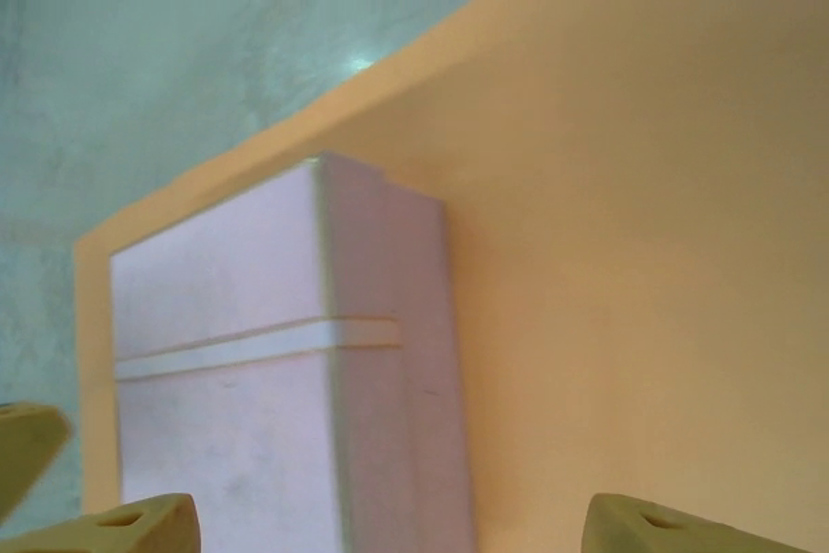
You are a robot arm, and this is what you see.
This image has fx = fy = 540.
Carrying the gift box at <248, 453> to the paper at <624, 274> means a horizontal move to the right in the frame.
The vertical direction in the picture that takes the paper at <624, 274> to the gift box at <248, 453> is down.
